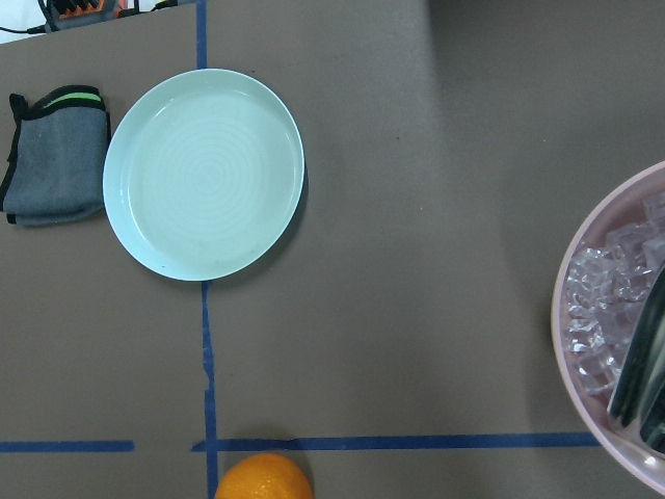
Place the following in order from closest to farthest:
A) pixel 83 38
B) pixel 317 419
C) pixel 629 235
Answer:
pixel 629 235 → pixel 317 419 → pixel 83 38

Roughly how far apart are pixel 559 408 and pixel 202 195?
1.115ft

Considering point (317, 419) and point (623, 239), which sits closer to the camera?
point (623, 239)

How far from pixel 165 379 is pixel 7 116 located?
0.321 metres

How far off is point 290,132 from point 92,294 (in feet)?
0.777

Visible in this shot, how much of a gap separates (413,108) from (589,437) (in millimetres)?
288

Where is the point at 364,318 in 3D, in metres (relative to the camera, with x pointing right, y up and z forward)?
(0.025, -0.058, 0.394)

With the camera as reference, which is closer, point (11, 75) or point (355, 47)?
point (355, 47)

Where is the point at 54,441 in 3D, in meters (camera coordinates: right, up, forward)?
(-0.255, -0.177, 0.437)

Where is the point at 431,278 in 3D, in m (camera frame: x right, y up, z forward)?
(0.079, -0.024, 0.387)

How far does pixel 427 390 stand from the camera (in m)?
0.378

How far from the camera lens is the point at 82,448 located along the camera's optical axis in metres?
0.430

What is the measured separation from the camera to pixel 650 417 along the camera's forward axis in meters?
0.285

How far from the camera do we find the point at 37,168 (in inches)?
17.80

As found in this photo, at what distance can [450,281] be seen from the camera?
0.384 meters

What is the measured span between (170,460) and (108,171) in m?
0.261

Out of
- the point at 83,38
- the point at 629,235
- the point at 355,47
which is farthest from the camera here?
the point at 83,38

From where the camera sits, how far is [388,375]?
0.385 meters

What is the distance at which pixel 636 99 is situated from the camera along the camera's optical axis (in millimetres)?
371

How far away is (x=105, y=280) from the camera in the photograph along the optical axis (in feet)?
1.463

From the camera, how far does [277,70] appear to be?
0.436 m

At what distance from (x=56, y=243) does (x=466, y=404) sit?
15.73 inches

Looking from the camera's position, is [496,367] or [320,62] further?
[320,62]
